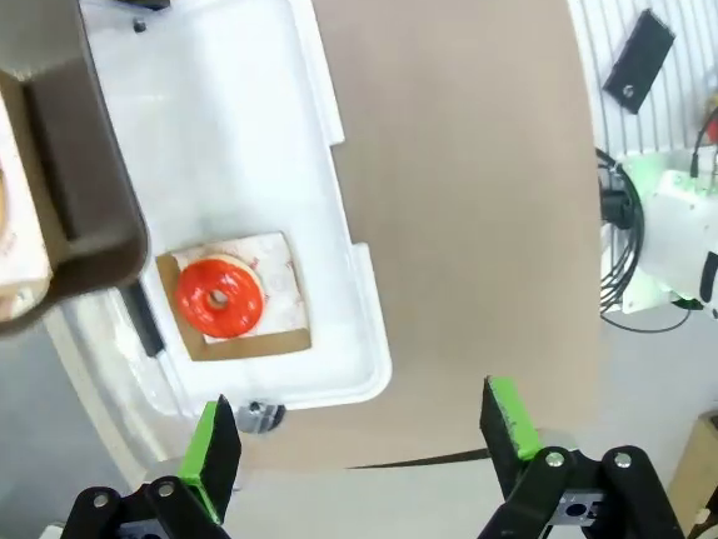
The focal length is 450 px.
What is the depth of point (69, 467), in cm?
202.2
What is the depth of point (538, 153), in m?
0.400
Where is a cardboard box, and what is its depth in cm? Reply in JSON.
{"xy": [290, 342], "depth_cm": 47.6}
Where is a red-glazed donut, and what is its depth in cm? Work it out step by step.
Position in the image: (219, 292)
Edge pixels: (176, 297), (263, 297)
Size in pixels = 263 − 176 = 87 px
Physical size ≈ 9.1 cm
Distance = focal length × physical size ÷ size in pixels = 450 × 9.1 ÷ 87 = 47.1 cm
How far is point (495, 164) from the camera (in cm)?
40.9
